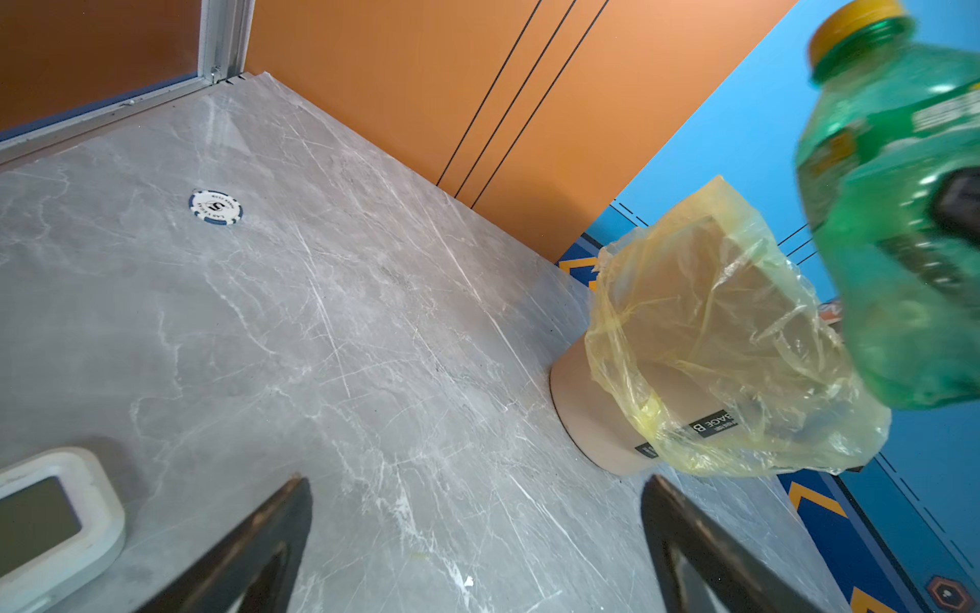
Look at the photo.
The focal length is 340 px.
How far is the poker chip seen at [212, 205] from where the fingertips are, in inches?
roughly 13.9 in
